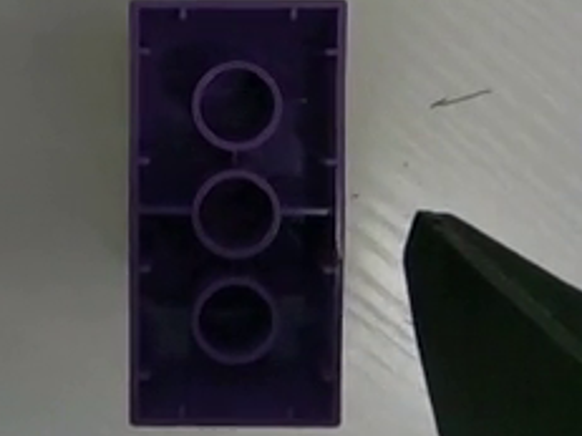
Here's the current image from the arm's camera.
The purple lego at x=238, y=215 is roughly 1.2 inches across.
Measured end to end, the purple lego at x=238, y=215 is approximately 2.5 inches.
